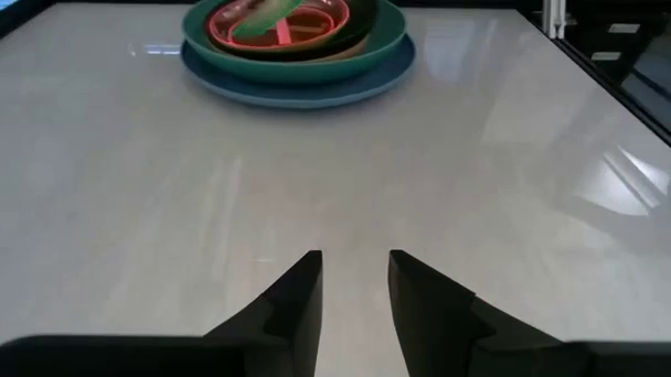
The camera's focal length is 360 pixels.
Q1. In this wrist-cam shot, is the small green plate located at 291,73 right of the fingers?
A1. no

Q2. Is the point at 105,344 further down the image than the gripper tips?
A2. yes

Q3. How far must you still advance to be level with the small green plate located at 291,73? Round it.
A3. about 25 centimetres

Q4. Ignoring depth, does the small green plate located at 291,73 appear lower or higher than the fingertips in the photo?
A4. higher

